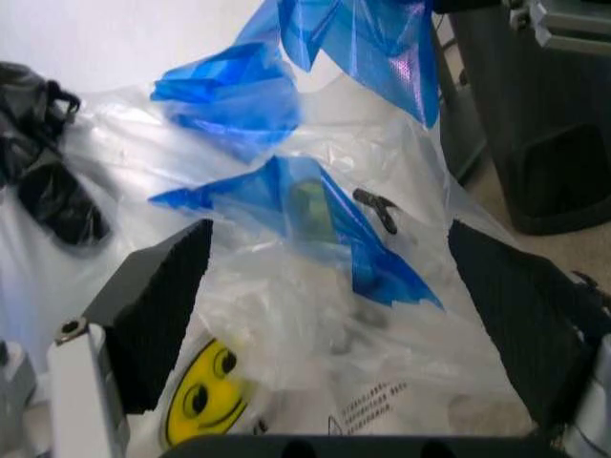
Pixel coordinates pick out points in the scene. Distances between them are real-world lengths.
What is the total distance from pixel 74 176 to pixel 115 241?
0.050 metres

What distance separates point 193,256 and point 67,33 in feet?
0.906

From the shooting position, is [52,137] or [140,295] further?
[52,137]

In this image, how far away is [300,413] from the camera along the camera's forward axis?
0.315m

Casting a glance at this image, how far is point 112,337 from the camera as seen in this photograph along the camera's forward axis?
7.0 cm

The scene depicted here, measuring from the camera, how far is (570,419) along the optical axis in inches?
3.02

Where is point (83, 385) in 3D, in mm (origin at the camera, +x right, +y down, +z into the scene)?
(-44, 23, 61)

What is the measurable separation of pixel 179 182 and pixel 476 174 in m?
0.820

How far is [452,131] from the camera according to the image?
0.909m

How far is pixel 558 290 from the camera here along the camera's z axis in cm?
8.1

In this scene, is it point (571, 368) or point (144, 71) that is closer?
point (571, 368)

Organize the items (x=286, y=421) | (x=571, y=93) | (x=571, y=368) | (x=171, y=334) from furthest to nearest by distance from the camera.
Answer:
(x=571, y=93) → (x=286, y=421) → (x=171, y=334) → (x=571, y=368)

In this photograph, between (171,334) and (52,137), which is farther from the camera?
(52,137)

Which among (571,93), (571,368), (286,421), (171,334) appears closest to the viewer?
(571,368)

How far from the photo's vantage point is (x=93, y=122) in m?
0.276

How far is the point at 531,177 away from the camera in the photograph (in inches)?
24.56

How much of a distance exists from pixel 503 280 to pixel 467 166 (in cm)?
87.4

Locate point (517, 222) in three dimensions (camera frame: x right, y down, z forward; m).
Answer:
(0.493, -0.014, 0.698)

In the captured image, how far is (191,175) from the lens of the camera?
0.913ft

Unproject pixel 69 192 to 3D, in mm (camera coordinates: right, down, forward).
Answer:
(-185, -23, 242)

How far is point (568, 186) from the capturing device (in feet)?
1.934

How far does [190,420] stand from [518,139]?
681 millimetres

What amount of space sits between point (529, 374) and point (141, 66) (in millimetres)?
355
